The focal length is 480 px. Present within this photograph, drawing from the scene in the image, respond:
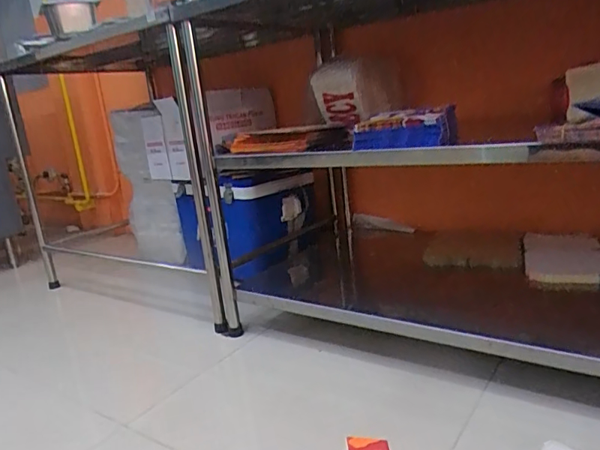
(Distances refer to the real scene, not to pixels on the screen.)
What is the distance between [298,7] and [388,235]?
754 mm

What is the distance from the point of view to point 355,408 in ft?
3.396

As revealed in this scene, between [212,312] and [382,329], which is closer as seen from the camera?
[382,329]

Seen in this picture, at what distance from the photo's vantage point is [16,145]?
227.1 cm

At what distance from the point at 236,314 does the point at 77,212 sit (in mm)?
1671

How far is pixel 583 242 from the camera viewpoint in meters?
1.230

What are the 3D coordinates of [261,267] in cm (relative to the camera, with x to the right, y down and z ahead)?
(-11.7, 12.9, 147.0)

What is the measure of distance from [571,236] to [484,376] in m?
0.557

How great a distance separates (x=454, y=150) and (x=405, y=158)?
87 mm

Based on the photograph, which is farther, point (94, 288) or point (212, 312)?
point (94, 288)

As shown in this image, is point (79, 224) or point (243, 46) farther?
point (79, 224)

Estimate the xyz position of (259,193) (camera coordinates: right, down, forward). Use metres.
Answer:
(-0.125, -0.099, 1.501)

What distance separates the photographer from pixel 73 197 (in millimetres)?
2553

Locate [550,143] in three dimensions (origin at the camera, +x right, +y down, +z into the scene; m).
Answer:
(0.377, -0.122, 0.726)

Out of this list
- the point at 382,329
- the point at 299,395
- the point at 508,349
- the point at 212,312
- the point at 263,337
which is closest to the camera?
the point at 508,349

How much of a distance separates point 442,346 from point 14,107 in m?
2.223

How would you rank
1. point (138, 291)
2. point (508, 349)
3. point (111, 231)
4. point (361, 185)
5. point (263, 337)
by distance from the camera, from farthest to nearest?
point (111, 231)
point (138, 291)
point (361, 185)
point (263, 337)
point (508, 349)

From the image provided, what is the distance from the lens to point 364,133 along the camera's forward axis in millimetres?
940

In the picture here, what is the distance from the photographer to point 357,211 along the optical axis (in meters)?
1.619

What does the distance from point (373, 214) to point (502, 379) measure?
78.7 centimetres

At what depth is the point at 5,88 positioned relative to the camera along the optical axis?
7.176 ft

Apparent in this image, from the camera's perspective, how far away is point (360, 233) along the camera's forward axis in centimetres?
160.4

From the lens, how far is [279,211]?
62.44 inches
